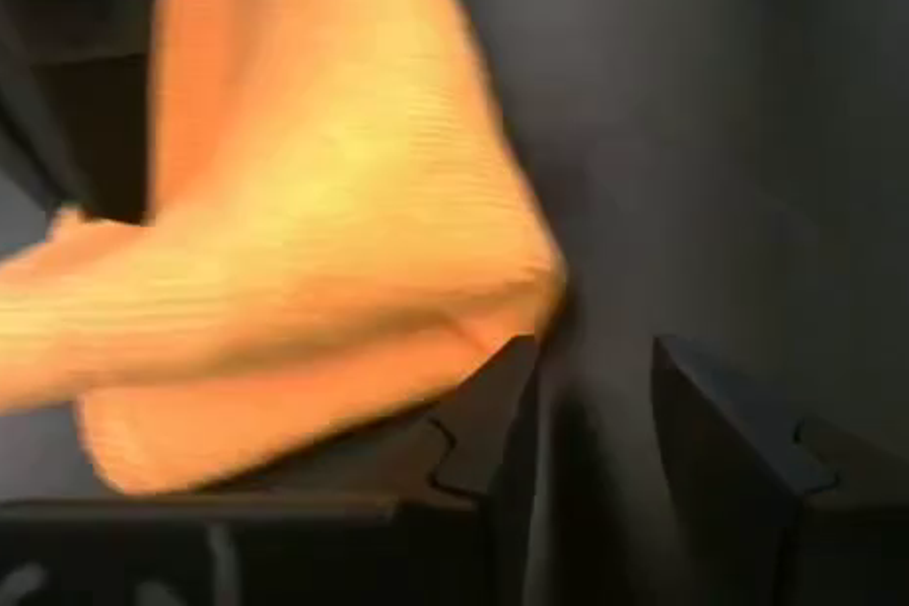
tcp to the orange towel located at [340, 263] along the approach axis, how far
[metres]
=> 0.005
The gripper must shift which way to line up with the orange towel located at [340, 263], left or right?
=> left
